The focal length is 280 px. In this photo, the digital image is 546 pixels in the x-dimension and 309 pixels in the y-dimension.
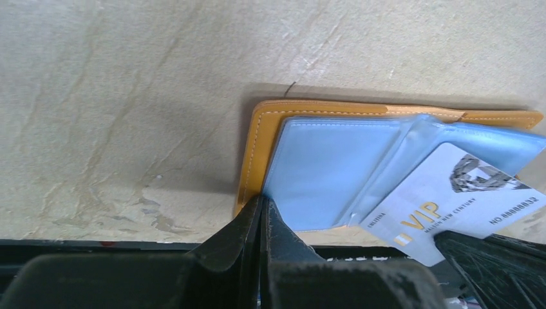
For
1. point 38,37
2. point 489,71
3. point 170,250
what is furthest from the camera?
point 170,250

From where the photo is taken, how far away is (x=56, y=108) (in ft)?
0.309

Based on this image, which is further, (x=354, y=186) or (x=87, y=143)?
(x=354, y=186)

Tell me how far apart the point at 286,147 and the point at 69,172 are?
0.302ft

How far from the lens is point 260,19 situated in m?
0.089

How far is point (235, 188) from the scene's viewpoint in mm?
145

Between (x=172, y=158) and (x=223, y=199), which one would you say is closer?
(x=172, y=158)

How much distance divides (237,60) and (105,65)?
4.3 centimetres

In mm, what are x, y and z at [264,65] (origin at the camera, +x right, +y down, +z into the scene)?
(-5, -33, 100)

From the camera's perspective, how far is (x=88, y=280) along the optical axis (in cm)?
3.0

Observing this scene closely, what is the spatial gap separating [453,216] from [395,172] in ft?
0.144

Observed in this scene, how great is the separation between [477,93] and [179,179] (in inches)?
5.97

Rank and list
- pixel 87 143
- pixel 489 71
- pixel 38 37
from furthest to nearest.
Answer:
pixel 489 71 → pixel 87 143 → pixel 38 37

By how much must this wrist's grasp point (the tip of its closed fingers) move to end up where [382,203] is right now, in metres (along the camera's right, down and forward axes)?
(0.072, 0.004, 0.021)

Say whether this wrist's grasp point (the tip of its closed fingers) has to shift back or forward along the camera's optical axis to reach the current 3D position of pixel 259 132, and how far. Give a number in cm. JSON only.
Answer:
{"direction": "back", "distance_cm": 3.3}

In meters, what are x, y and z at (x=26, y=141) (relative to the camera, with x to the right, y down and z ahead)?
(-0.092, -0.005, 0.100)

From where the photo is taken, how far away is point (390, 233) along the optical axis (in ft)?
0.598

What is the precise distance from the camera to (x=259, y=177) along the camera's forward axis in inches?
5.29

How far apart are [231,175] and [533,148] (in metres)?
0.156

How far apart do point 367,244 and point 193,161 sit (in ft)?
0.586

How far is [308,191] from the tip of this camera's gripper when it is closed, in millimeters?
25

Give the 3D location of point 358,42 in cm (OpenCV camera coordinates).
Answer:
(3.0, -4.3, 10.2)

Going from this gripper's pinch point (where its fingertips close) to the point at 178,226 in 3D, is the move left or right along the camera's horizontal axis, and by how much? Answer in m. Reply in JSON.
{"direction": "left", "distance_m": 0.048}

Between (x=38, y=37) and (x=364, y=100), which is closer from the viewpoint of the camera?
(x=38, y=37)

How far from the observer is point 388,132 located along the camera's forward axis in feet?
0.416

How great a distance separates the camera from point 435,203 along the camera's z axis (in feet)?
0.509

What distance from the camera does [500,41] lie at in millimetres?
116
